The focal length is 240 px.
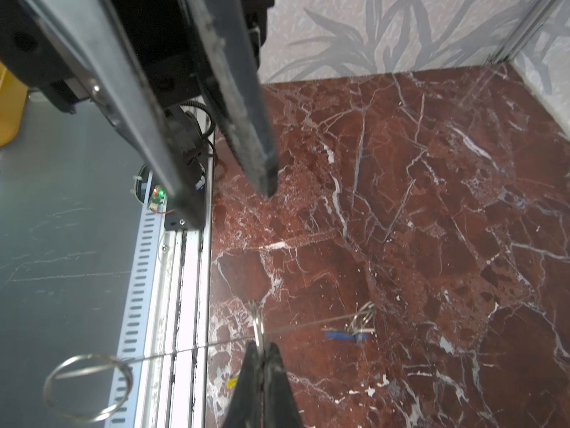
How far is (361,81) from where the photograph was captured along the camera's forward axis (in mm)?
598

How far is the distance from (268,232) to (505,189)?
43.2 cm

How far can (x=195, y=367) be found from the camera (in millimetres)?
328

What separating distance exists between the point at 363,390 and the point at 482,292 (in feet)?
0.75

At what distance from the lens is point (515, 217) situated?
1.497 ft

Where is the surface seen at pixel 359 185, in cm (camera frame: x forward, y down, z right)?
(47.1, -5.0, 13.7)

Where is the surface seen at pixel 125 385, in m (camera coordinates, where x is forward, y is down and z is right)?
(0.309, 0.223, -0.221)

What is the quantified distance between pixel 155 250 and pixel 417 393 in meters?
0.43

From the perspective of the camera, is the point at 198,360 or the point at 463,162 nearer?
the point at 198,360

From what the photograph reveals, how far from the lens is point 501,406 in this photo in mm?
335

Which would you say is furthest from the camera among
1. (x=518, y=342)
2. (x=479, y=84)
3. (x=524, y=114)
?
(x=479, y=84)

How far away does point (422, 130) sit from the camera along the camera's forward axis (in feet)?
1.76

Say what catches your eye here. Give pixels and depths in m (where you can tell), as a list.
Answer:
- keyring [256, 323]
- blue key [345, 335]: 0.357 m
- thin wire [304, 326]

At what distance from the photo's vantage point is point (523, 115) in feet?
1.85

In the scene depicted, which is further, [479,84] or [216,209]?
[479,84]

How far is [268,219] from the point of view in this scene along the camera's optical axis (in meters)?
0.43

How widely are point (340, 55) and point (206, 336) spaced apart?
659 mm

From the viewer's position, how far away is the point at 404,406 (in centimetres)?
32.6
